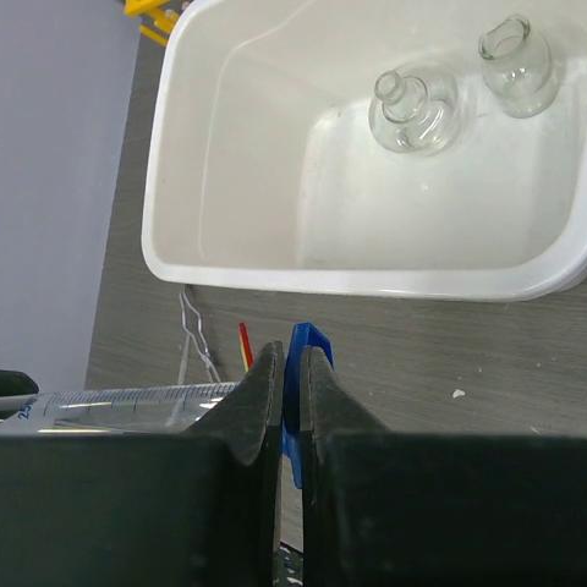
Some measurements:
What's the stray flask at pixel [413, 109]'s width?
A: 2.9 in
B: 5.5 in
C: 10.6 in
A

What's the depth to the stray flask at pixel [413, 109]?
A: 31.5 in
B: 15.0 in
B

